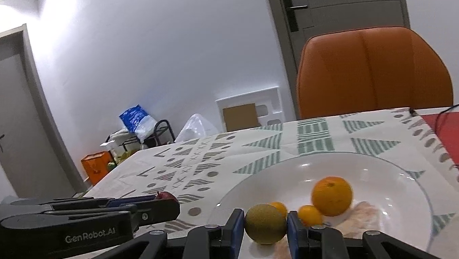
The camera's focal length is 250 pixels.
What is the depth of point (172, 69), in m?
1.712
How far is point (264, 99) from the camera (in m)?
1.704
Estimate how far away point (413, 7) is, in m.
1.168
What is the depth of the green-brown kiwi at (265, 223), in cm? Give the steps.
True size ~ 2.2 cm
Edge pixels: (265, 244), (267, 203)
Apparent size = sqrt((267 - 265)**2 + (244 - 203)**2) = 41 px
Depth = focal length * true size / apparent size = 250 * 2.2 / 41 = 13.4 cm
